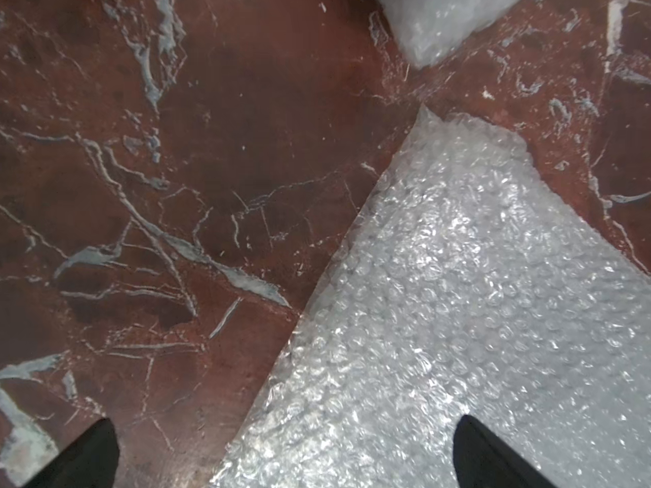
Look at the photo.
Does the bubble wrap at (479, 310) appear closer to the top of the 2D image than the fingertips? Yes.
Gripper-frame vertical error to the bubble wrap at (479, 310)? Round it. The TCP, moving up or down in the end effector's frame to center on the bubble wrap at (479, 310), needs to go 3 centimeters down.
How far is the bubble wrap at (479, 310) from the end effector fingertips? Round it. Distance from the claw tips to the bubble wrap at (479, 310) is estimated at 14 centimeters.
